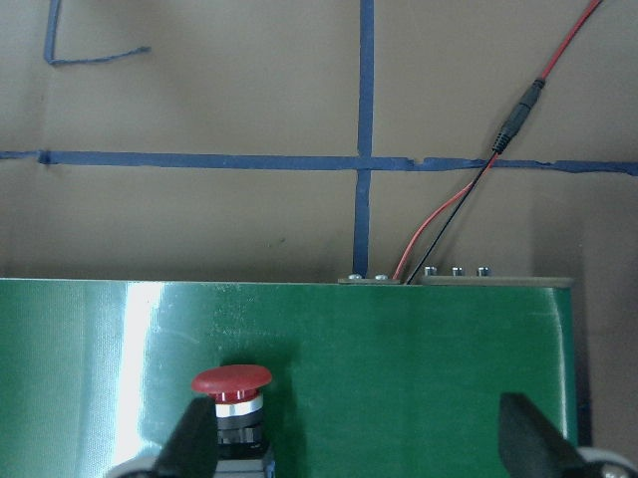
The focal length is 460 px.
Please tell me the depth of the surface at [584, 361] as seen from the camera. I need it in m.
0.289m

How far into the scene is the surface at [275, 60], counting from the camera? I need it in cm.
31.9cm

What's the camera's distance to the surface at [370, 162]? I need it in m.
0.309m

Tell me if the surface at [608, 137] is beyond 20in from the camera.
No

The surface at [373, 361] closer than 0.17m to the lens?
No

